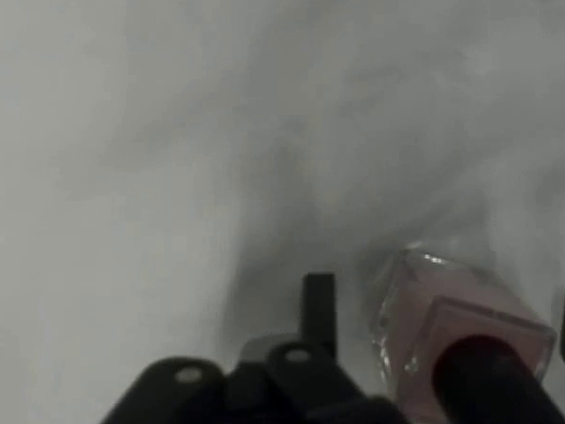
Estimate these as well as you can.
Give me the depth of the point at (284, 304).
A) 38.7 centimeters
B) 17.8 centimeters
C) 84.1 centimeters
B
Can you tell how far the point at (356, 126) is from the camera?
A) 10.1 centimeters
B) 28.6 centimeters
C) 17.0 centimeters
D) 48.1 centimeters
C
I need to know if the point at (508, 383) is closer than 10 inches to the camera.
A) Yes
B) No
A
